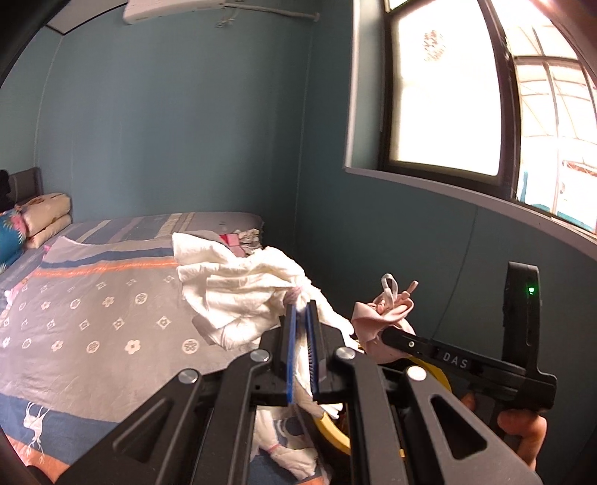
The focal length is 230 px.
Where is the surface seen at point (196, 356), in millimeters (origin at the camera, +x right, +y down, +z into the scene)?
(-229, 231, 442)

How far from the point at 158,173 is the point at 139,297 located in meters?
1.30

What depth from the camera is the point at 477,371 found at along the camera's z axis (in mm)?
102

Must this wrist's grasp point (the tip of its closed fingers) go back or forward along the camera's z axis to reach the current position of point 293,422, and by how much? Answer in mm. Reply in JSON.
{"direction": "forward", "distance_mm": 195}

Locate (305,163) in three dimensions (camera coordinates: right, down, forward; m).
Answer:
(0.047, -0.639, 1.538)

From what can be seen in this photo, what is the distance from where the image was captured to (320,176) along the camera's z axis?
4.126ft

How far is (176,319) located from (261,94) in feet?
5.30

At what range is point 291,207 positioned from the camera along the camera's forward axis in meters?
1.81

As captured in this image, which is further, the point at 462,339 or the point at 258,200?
the point at 258,200

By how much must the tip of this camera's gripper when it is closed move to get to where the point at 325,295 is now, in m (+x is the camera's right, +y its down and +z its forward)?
(0.144, 0.193, 1.102)

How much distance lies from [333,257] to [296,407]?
813 millimetres

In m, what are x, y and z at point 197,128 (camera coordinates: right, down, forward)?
(-0.746, -0.929, 1.397)

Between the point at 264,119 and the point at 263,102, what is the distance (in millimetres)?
149

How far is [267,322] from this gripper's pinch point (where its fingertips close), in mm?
19

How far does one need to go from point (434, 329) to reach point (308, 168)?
50.58 inches

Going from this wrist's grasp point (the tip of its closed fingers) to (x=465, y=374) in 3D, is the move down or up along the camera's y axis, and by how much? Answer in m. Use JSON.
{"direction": "down", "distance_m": 0.048}

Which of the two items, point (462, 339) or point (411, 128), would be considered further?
point (411, 128)

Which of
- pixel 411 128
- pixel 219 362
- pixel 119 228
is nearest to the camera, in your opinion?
pixel 219 362

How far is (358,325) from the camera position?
21.8cm

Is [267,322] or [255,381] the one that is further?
[267,322]

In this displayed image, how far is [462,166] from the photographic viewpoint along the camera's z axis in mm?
537

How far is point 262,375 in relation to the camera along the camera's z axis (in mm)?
71

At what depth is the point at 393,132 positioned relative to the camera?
0.84 m

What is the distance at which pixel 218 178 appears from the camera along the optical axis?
159.1cm

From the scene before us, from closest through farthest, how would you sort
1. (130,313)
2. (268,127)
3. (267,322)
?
(267,322) → (130,313) → (268,127)

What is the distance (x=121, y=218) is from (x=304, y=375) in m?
2.00

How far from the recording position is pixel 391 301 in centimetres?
21.8
